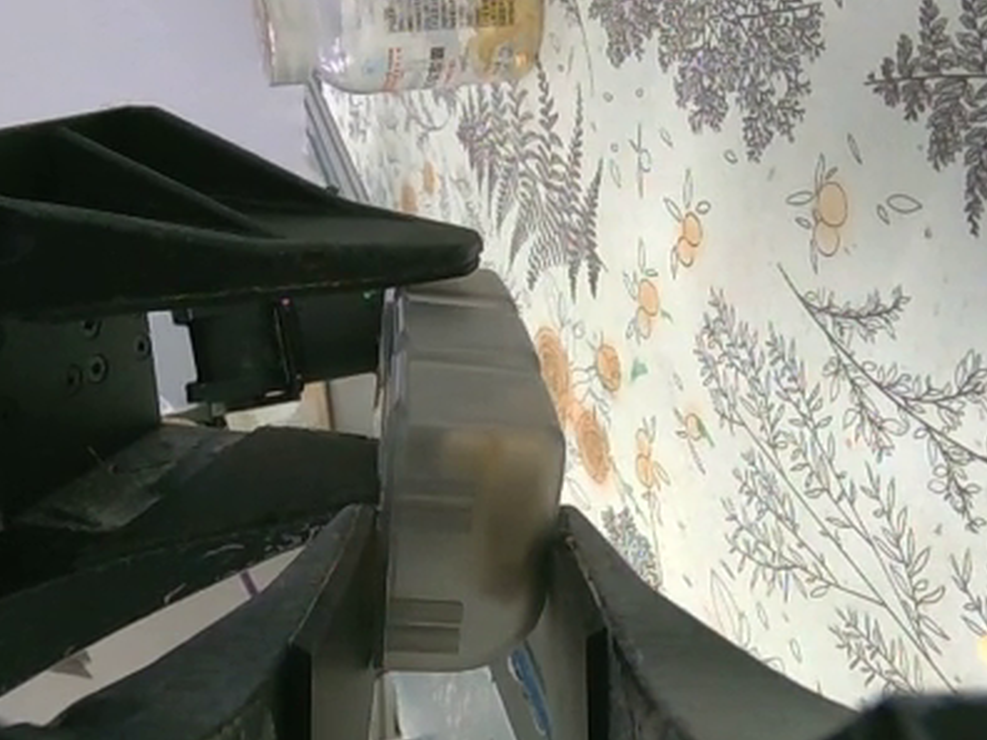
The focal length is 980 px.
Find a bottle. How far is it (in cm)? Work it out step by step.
Location: (400, 16)
Edge pixels: (261, 25), (542, 6)
Span in pixels = √((542 - 261)² + (25 - 6)²) = 282 px
Real span ≈ 9.7 cm
Distance from the camera = focal length · real span / span in pixels = 980 · 9.7 / 282 = 33.7 cm
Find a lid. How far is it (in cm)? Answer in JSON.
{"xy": [285, 18], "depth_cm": 31.9}
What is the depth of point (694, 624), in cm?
9.6
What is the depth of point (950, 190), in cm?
17.9
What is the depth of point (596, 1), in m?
0.30
